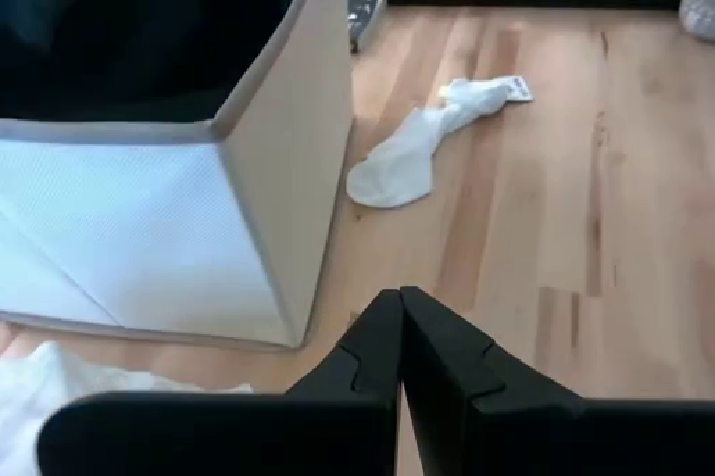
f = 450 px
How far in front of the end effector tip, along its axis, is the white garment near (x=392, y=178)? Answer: 34.1 cm.
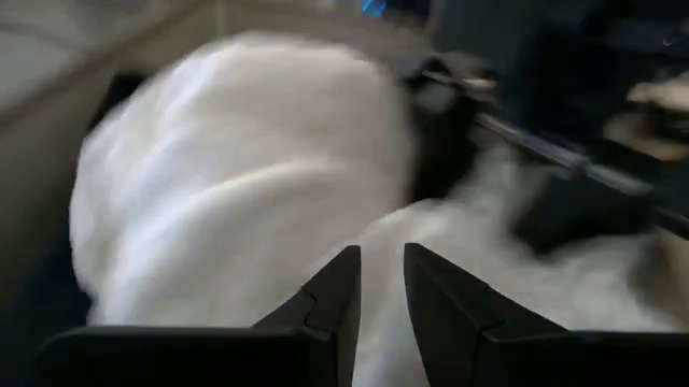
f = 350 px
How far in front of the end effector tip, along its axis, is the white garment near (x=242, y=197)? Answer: 2.4 cm.
